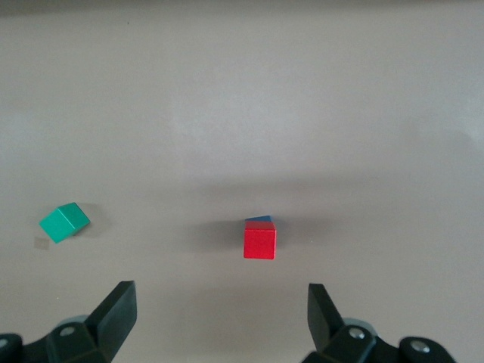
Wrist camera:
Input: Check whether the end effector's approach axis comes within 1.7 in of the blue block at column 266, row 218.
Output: No
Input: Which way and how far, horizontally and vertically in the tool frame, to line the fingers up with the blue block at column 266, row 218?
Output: 2.2 in to the right, then 1.9 in down
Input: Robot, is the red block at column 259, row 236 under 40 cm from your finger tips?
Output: Yes
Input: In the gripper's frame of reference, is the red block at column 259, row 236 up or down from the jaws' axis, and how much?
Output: 2.3 in down
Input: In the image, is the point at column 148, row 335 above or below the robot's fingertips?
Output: Below
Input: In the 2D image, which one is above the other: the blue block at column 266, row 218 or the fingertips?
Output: The blue block at column 266, row 218
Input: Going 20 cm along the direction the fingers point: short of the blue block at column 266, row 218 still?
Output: Yes
